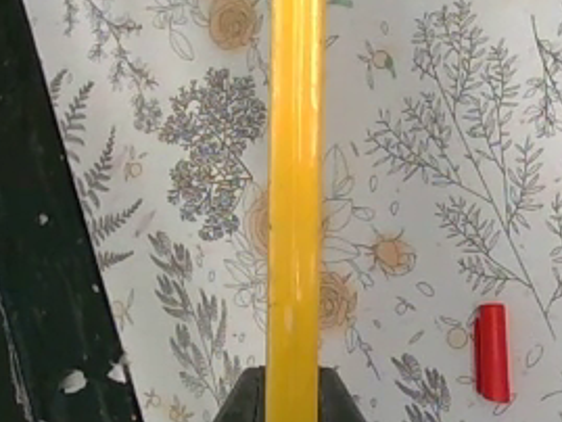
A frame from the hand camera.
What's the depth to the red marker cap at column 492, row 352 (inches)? Around 13.5 inches
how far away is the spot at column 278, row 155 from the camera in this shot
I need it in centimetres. Around 10.1 centimetres
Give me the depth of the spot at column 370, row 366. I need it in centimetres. Around 37.0 centimetres
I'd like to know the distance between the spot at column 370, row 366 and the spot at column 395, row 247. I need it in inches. Around 2.2 inches
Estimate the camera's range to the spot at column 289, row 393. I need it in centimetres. Around 9.9 centimetres
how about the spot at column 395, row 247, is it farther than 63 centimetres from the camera No
